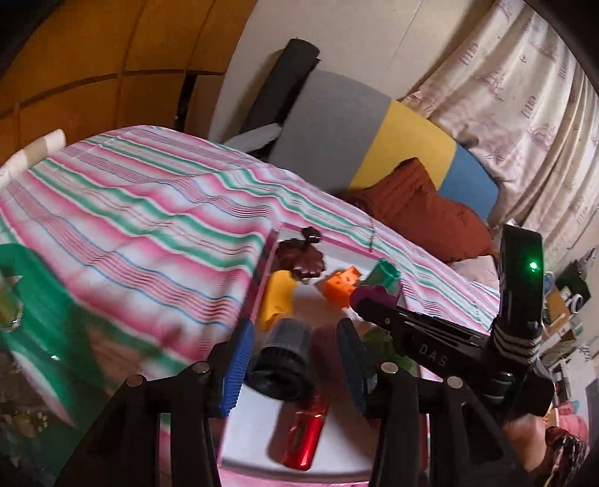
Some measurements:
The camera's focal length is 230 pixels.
The spot at pixel (254, 96) closer than 32 inches to the lens? Yes or no?
No

Camera distance of the spot at pixel (148, 228)? Use inches.
9.9 inches

Need the closer of the spot at pixel (181, 367) and the spot at pixel (480, 263) to the camera.
The spot at pixel (181, 367)

How far is the spot at pixel (254, 96) from the spot at pixel (148, 228)? Use inches.
47.4 inches

The spot at pixel (288, 233) or the spot at pixel (200, 77): which one is farther away from the camera?
The spot at pixel (200, 77)

i need the depth for the spot at pixel (149, 92)
Use inches.
21.9 inches

